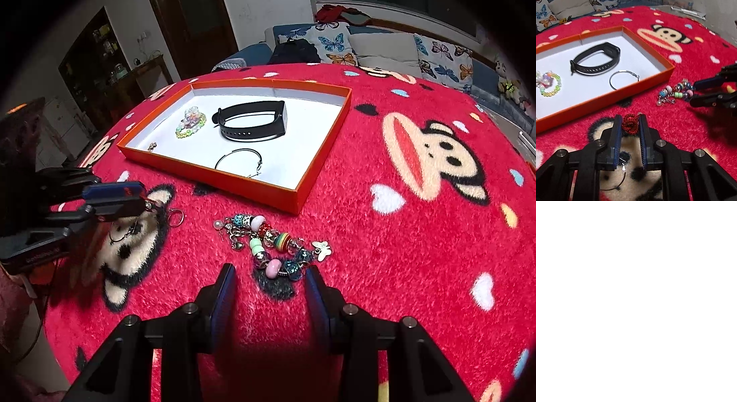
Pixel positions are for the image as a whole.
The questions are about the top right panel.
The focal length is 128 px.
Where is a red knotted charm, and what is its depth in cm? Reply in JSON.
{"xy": [629, 125], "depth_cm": 12.2}
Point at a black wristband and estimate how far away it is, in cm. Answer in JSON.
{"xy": [595, 62], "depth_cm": 24.2}
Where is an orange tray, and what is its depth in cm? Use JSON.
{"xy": [587, 104], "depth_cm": 14.9}
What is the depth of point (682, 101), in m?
0.19
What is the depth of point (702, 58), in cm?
28.4
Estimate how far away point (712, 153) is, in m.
0.13
